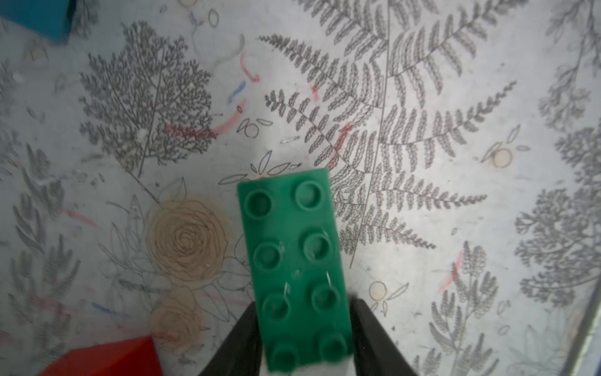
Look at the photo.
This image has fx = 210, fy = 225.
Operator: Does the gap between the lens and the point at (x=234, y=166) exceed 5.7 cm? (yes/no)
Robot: Yes
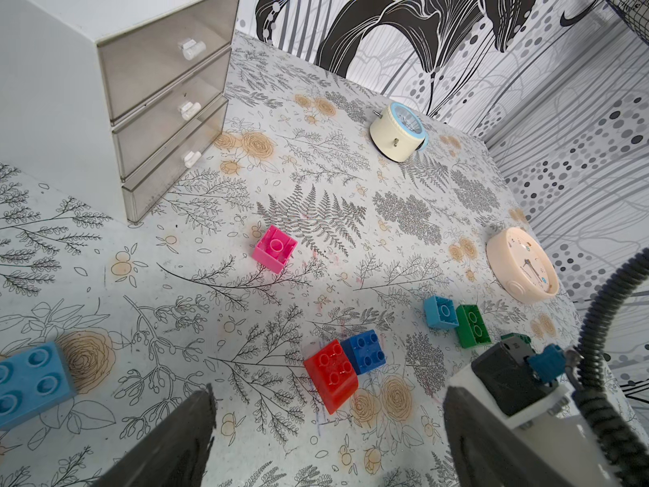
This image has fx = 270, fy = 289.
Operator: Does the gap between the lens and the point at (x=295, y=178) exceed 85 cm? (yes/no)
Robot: No
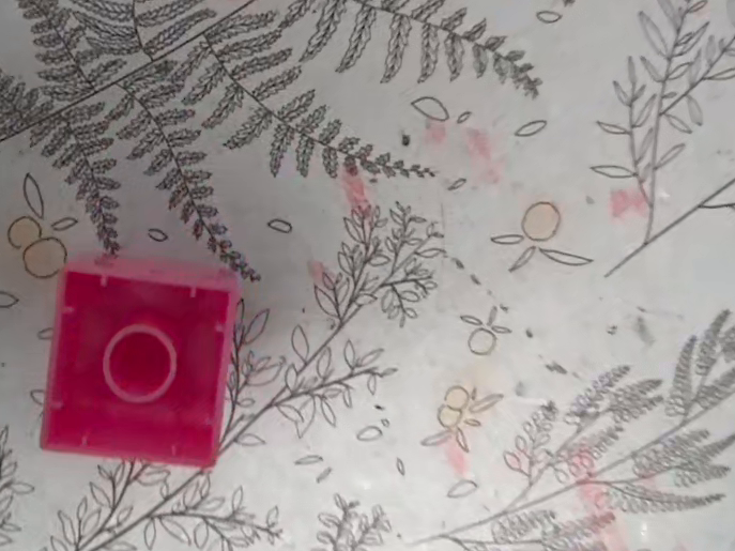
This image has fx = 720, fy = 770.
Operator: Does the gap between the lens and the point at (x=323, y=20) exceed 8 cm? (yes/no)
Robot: Yes
